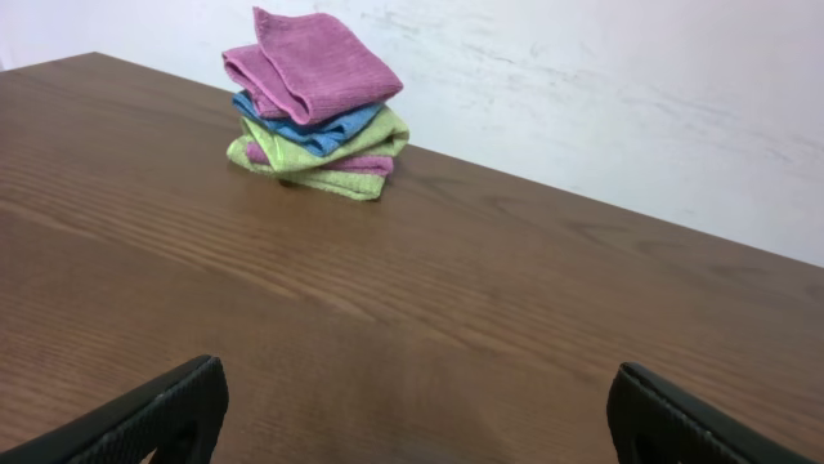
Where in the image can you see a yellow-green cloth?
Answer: (295, 156)
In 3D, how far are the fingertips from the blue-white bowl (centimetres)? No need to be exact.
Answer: I don't see any blue-white bowl in this image.
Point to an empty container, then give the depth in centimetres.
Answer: This image doesn't seem to have an empty container in it.
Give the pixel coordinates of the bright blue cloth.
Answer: (303, 129)
